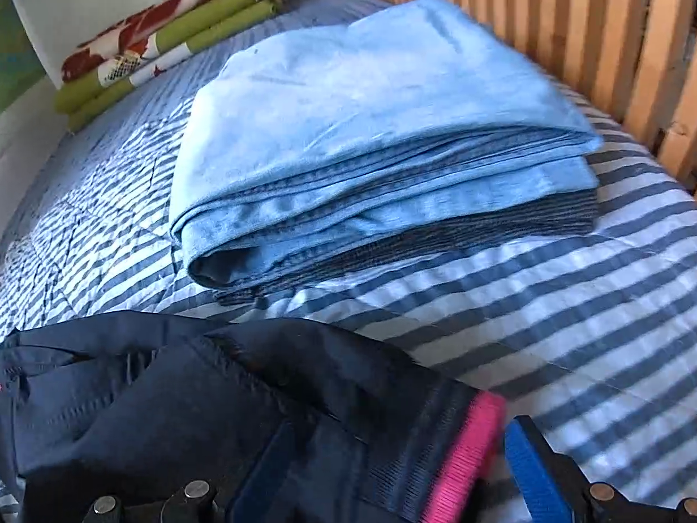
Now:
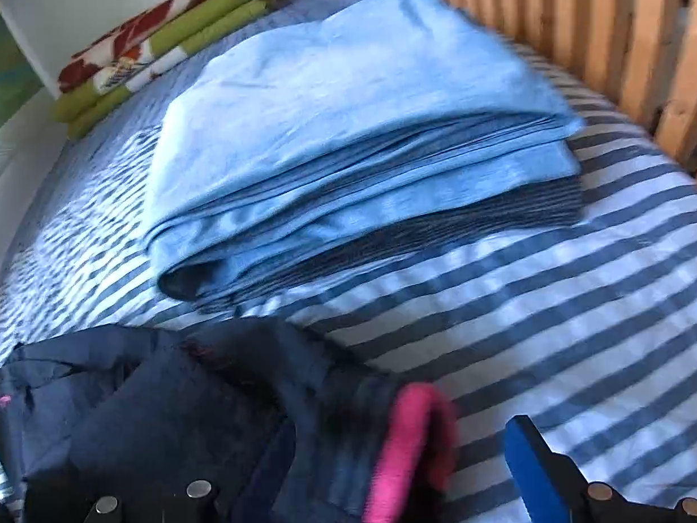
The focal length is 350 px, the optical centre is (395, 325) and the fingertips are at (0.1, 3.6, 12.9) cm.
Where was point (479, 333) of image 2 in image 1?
[508, 328]
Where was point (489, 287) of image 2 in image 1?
[514, 287]
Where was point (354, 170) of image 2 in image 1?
[400, 168]
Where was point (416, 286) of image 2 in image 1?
[446, 284]
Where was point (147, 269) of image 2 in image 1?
[161, 258]
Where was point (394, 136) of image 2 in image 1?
[437, 140]
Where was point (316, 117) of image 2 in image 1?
[357, 116]
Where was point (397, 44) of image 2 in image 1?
[427, 54]
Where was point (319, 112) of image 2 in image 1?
[359, 111]
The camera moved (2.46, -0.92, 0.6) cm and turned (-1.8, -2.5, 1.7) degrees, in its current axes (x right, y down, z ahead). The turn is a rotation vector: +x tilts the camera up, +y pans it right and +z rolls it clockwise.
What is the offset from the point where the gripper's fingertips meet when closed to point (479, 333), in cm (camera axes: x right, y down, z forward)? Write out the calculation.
In image 1: (508, 328)
Lens distortion: small
Without the rotation = (508, 328) rotated by (1.8, 2.5, -1.7) degrees = (525, 313)
Shift in x = 525 - 479 = 46 px
Pixels from centre = 525 - 395 = 130 px
Depth = (focal length * move right - pixels from centre * move ahead) / shift = (350 * 2.46 - 130 * 0.6) / 46 = (861 - 78) / 46 = 783 / 46 = 17.0 cm
Right of the camera = (x - centre x) * depth / focal length = (479 - 395) * 17.0 / 350 = 4.1 cm
Down from the camera = (y - centre y) * depth / focal length = (333 - 325) * 17.0 / 350 = 0.4 cm
Offset = (right, down, depth) - fingertips = (4.1, 0.4, 17.0) - (0.1, 3.6, 12.9) = (4.0, -3.2, 4.1) cm
Between the fingers? no
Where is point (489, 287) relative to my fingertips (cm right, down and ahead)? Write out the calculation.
In image 1: (514, 287)
Lens distortion: too large to triangulate
Estimated depth ≈ 17.2 cm
Right of the camera ≈ 4.8 cm
Down from the camera ≈ -1.9 cm
Offset = (right, down, depth) - fingertips = (4.8, -1.9, 17.2) - (0.1, 3.6, 12.9) = (4.7, -5.5, 4.3) cm
Between the fingers? no
